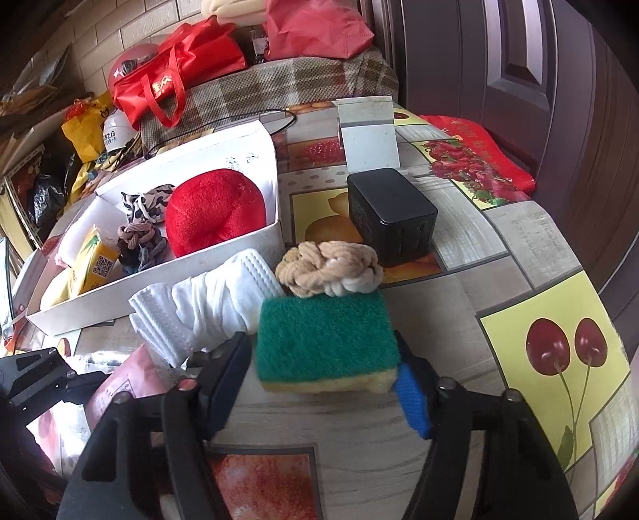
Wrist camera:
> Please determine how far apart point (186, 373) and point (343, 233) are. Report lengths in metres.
about 0.14 m
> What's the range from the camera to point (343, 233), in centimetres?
about 18 cm
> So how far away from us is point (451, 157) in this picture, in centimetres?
about 23 cm
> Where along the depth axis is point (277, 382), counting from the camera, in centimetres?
about 9 cm
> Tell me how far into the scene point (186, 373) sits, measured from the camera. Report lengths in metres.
about 0.12 m
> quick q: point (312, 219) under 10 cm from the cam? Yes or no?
no
